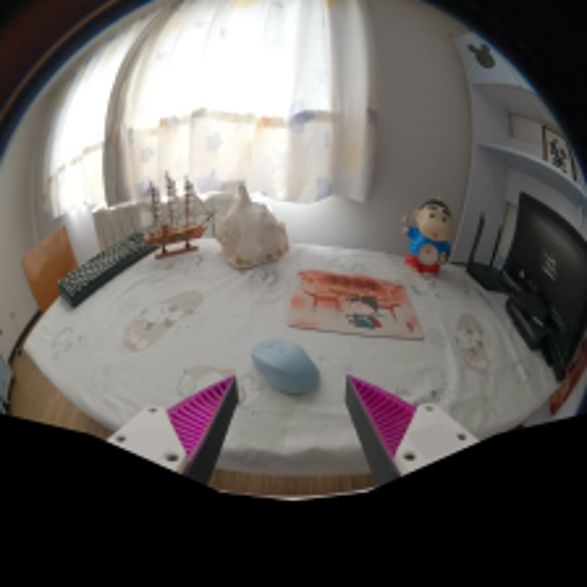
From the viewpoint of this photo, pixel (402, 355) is 14 in away.
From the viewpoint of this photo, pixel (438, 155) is 25 in away.
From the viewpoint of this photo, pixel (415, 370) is 12 in away.
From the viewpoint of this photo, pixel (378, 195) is 30 in away.
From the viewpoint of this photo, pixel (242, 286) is 19 in away.
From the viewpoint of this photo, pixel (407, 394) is 11 in away.
